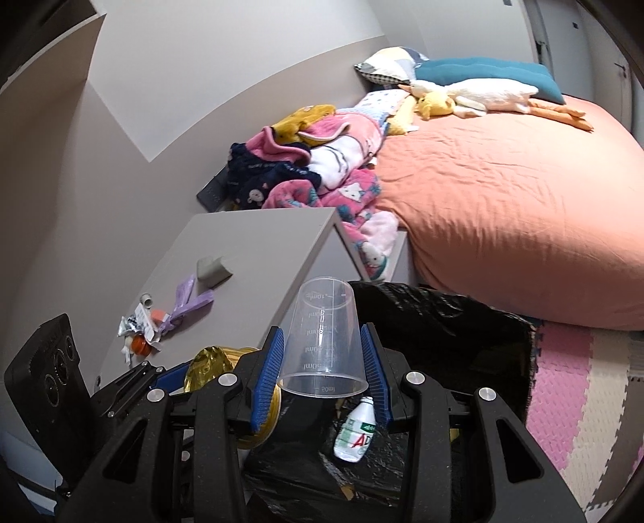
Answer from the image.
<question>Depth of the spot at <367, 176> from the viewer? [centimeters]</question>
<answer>Roughly 73.5 cm.</answer>
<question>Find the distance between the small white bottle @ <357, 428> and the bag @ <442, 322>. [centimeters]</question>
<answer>roughly 26.1 cm</answer>
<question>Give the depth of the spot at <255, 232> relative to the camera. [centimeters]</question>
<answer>About 43.3 cm from the camera.</answer>
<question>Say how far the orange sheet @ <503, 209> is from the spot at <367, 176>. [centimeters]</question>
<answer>44.1 cm or so.</answer>
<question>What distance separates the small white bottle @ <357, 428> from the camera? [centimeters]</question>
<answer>39.7 cm or so.</answer>
